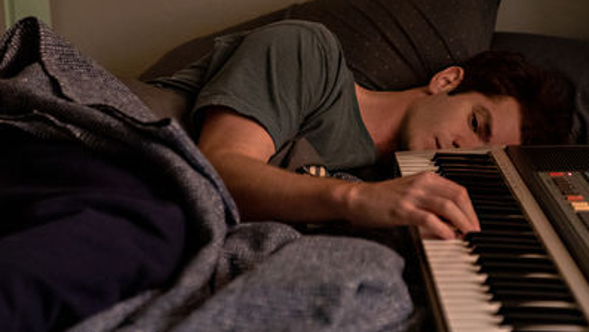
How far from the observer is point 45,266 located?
1.02 m

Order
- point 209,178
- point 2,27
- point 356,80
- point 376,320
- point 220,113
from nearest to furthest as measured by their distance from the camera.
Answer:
1. point 376,320
2. point 209,178
3. point 220,113
4. point 356,80
5. point 2,27

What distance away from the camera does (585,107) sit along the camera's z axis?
198 centimetres

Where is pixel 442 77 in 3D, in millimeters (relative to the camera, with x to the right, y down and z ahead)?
(303, -180, 1926)

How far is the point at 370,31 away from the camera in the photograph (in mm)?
2096

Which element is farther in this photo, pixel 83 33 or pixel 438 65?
pixel 83 33

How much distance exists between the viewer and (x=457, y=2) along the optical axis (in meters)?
2.13

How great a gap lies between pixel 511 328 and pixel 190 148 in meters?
0.47

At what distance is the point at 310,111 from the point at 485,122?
349 millimetres

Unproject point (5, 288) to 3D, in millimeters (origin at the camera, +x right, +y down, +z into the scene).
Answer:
(-293, 124, 973)

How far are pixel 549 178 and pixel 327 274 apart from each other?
0.50 m

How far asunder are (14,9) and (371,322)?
1891 millimetres

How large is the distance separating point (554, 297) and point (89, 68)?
2.49ft

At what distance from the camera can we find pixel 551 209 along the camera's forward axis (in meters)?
1.29

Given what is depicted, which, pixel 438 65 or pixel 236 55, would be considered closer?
pixel 236 55

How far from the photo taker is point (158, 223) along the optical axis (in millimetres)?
1153

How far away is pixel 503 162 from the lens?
5.06 ft

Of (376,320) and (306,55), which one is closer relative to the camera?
(376,320)

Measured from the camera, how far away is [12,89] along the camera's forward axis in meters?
1.33

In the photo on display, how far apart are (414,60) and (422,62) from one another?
2 centimetres

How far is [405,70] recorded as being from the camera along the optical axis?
2.04m

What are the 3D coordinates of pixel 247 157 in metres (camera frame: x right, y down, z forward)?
(-0.07, -0.01, 1.46)

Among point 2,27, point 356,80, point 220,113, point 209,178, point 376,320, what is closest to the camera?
point 376,320
